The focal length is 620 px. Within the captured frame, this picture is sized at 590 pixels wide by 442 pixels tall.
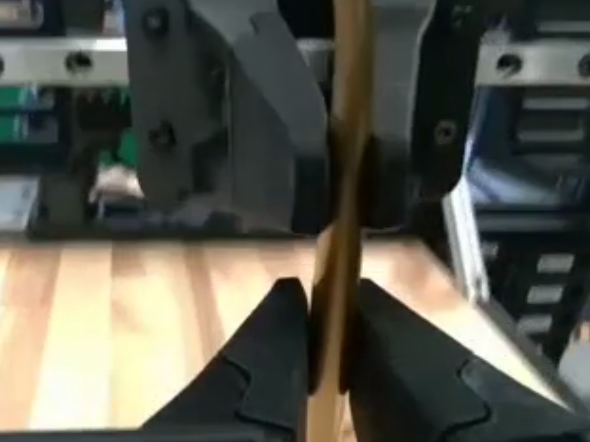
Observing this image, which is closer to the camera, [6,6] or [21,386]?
[6,6]

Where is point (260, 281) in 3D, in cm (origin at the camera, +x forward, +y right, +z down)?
(54.5, -3.1, 5.3)

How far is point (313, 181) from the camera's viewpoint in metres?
0.080

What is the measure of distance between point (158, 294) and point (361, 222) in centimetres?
43.6

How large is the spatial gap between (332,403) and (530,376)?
42.7 cm

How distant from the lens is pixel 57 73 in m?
0.139

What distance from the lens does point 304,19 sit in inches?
5.62

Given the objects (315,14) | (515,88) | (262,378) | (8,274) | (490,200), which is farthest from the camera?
(490,200)

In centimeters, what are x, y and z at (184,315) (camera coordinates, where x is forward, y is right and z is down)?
(48.5, -8.7, 7.5)

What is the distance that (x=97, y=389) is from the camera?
0.399 m

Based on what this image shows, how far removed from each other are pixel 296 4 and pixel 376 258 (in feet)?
1.580

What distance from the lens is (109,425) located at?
0.387 meters

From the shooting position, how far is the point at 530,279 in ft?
2.263

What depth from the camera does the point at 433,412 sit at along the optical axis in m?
0.063

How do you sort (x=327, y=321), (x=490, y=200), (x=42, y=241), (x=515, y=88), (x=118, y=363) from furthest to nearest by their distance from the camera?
1. (x=490, y=200)
2. (x=42, y=241)
3. (x=118, y=363)
4. (x=515, y=88)
5. (x=327, y=321)

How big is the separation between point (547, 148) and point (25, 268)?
459 mm

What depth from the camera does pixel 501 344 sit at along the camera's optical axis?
50.8 cm

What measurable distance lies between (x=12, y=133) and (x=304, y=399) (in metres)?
0.121

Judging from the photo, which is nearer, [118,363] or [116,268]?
[118,363]

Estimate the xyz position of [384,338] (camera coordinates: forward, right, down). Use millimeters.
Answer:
(81, 12, 15)

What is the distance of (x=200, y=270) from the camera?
54.7 cm

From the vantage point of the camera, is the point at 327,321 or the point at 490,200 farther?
the point at 490,200

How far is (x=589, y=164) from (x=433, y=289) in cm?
41.6
